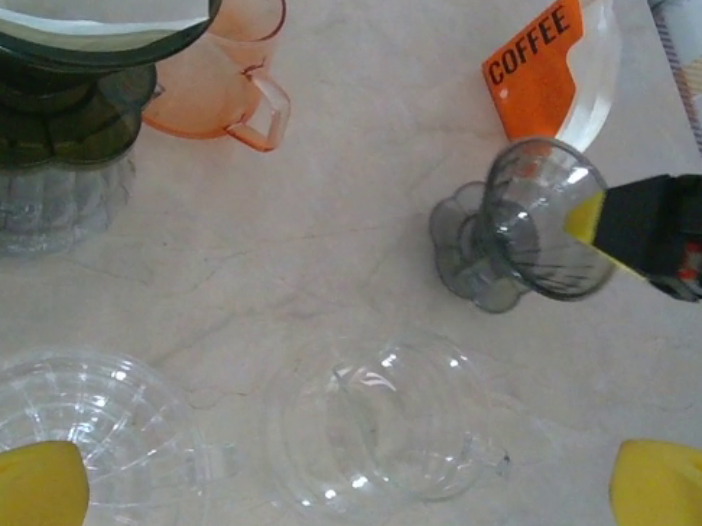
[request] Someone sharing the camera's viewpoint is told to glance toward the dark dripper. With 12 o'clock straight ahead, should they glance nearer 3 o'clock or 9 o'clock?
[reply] 9 o'clock.
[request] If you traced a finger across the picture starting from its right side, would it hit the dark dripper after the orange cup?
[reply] Yes.
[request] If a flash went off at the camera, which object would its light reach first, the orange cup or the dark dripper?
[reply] The dark dripper.
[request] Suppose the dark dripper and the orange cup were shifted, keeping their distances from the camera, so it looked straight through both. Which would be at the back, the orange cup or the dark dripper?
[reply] The orange cup.
